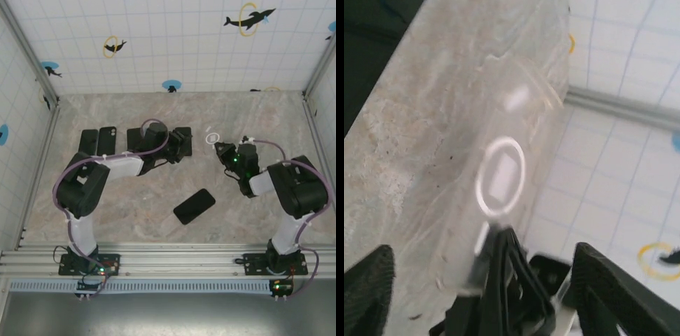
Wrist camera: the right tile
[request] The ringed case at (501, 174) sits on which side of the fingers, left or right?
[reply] Right
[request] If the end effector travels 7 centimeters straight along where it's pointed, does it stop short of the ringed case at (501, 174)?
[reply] Yep
